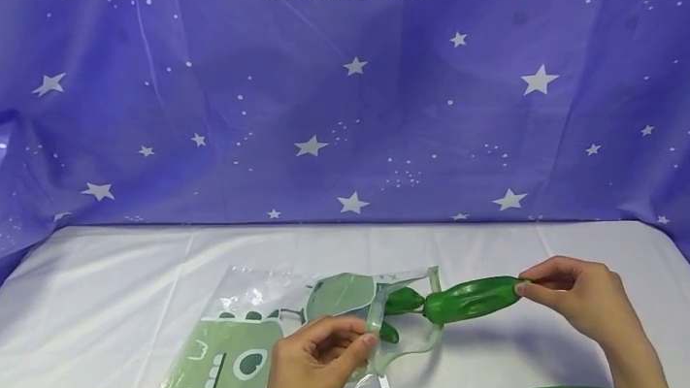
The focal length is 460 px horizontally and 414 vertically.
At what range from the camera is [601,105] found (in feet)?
1.935

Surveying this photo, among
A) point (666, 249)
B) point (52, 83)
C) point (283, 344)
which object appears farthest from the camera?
point (666, 249)

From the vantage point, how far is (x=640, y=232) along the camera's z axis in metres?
0.720

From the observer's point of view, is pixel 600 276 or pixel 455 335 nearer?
pixel 600 276

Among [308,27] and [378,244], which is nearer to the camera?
[308,27]

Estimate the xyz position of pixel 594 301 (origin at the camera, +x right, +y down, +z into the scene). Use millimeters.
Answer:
(234, 113, 415)

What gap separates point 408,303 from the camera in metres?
0.559

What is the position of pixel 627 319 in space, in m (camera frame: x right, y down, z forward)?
(0.257, 0.127, 0.400)

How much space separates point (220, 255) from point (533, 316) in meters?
0.457

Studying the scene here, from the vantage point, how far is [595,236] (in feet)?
2.373

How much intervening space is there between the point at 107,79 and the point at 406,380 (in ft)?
1.753

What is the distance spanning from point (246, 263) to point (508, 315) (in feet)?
1.248

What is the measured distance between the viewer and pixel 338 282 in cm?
58.0

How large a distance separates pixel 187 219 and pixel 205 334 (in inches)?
8.80

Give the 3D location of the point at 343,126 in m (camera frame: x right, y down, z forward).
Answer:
(-0.001, -0.100, 0.607)

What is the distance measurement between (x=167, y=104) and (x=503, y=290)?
47.0 cm

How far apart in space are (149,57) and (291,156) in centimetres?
21.5

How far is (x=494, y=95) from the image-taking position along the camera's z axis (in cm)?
58.8

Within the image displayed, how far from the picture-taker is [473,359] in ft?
1.799

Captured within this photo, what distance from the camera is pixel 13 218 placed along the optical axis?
0.610 m

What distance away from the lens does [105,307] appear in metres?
0.636

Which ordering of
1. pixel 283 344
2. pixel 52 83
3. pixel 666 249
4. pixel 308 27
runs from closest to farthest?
pixel 283 344
pixel 308 27
pixel 52 83
pixel 666 249

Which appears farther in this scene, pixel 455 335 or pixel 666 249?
pixel 666 249
